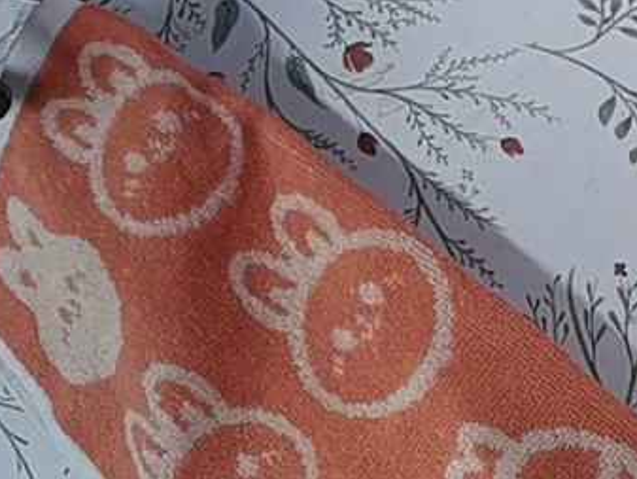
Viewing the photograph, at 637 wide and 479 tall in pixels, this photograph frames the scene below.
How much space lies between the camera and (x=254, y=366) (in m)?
0.175

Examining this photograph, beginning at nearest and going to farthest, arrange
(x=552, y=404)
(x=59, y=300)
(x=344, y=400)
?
(x=552, y=404), (x=344, y=400), (x=59, y=300)

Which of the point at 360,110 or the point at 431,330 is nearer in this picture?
the point at 431,330

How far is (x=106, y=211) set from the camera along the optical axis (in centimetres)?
17.8

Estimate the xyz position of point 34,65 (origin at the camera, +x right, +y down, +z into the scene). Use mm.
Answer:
(-89, -56, 186)

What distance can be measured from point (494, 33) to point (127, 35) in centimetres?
11.5

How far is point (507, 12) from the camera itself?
19.5cm

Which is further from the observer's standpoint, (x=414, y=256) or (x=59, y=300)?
(x=59, y=300)

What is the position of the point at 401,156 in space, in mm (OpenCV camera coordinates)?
(25, -25, 194)

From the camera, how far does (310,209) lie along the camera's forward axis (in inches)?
7.10

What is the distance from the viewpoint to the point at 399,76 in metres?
0.201

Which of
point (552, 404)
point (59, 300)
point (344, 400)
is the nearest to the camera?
point (552, 404)

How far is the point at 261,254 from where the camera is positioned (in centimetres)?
18.1

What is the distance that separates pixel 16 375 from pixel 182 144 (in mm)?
103

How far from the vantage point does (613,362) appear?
0.536 ft

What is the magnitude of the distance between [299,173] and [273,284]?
33mm

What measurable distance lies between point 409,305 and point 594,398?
0.053 m

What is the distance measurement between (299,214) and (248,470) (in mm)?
73

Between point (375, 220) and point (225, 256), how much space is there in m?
0.043

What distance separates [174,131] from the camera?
0.177 meters

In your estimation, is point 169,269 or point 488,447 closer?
point 488,447

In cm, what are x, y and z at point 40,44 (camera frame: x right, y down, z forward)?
(-8.7, -6.3, 18.4)

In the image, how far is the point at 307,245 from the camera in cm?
17.9
